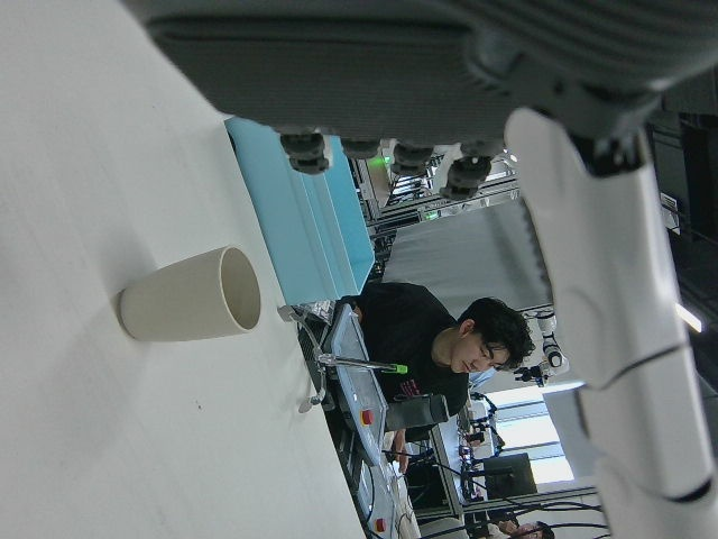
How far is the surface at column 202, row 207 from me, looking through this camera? 64 cm
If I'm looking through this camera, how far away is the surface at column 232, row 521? 55 cm
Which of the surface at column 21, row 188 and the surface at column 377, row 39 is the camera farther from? the surface at column 21, row 188
